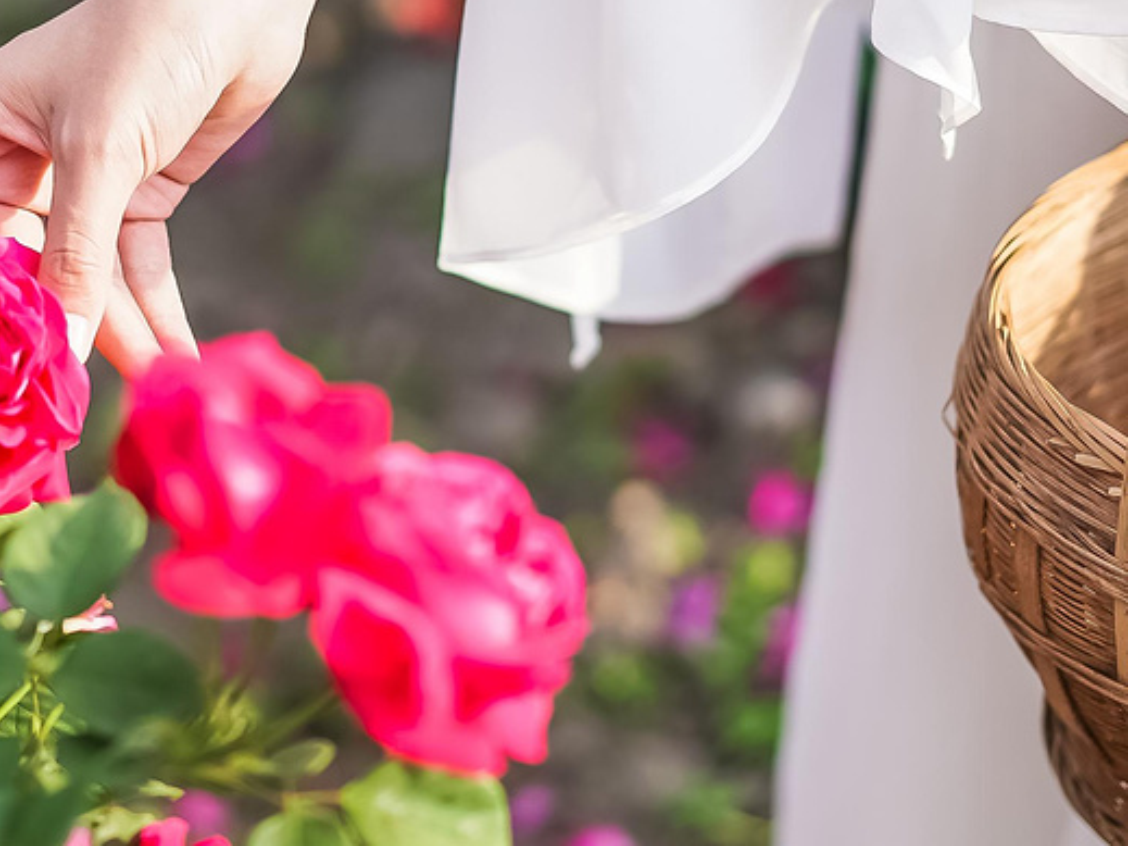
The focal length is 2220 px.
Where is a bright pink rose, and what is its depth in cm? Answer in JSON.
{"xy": [450, 614], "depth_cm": 56.9}
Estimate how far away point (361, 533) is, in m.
0.578
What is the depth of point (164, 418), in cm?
60.4
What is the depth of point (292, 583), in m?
0.582
